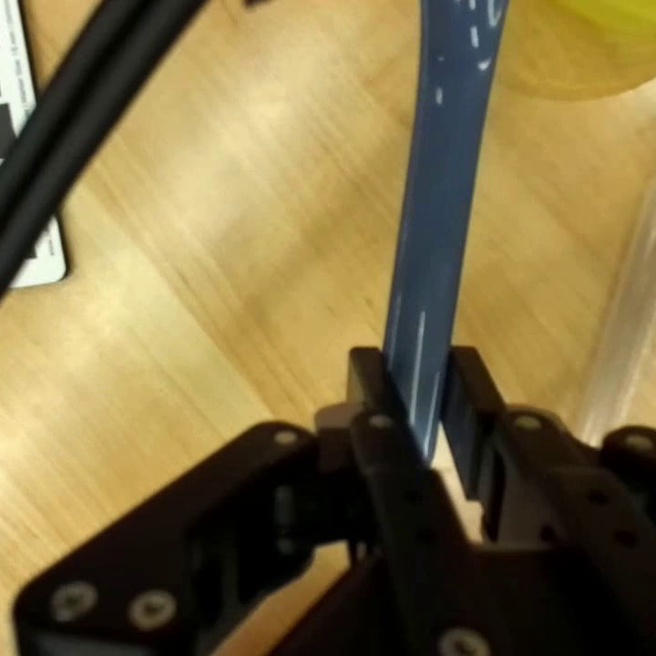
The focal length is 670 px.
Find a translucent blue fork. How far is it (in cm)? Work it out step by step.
Location: (435, 200)
Edges: (400, 220), (467, 231)
Apparent size = √((467 - 400)² + (231 - 220)²) = 68 px
True size ≈ 1.5 cm
Distance = focal length · true size / apparent size = 670 · 1.5 / 68 = 14.8 cm
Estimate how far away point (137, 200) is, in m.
0.270
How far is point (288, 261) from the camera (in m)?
0.268
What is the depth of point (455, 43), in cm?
13.7
